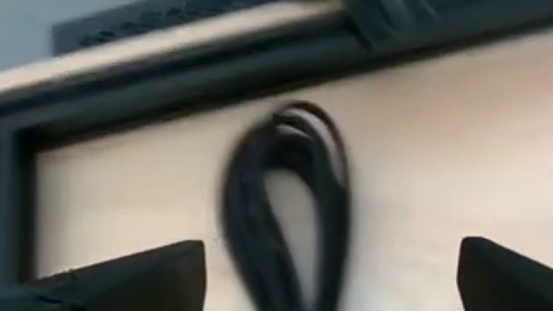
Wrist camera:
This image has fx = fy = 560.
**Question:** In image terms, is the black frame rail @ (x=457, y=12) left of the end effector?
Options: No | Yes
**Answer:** No

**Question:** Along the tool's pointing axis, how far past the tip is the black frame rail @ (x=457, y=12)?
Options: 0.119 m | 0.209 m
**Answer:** 0.119 m

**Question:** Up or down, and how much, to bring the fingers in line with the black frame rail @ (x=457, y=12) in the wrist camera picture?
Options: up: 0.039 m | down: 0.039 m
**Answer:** up: 0.039 m

